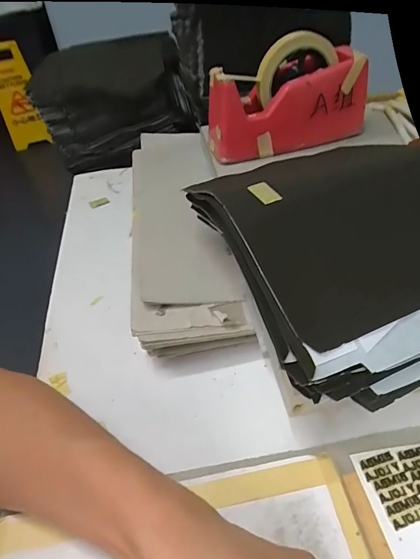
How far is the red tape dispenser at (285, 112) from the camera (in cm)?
48.0
